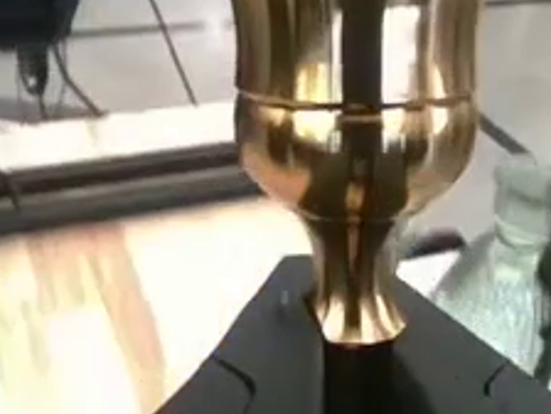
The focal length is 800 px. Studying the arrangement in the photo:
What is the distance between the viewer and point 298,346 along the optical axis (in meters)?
0.078

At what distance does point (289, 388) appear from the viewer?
69 millimetres

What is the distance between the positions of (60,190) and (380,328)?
656 mm

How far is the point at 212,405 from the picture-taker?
2.62 inches

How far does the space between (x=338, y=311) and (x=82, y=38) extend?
3042mm

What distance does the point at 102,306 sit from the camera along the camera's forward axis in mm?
615

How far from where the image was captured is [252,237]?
70.4cm

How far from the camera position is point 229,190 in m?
0.744

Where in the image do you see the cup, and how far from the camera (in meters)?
(348, 324), 0.085 meters

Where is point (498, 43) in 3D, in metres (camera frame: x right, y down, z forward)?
(0.930, -0.688, 3.336)

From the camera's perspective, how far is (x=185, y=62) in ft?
9.396

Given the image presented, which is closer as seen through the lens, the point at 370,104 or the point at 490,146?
the point at 370,104

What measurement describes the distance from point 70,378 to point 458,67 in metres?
0.519

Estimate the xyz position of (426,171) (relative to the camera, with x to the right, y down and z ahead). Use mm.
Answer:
(15, -4, 80)

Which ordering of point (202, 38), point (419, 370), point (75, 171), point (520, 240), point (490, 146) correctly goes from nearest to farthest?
point (419, 370) → point (520, 240) → point (75, 171) → point (490, 146) → point (202, 38)

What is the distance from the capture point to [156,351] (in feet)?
1.914

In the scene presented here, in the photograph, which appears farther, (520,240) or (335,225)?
(520,240)

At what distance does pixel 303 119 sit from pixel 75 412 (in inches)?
19.47
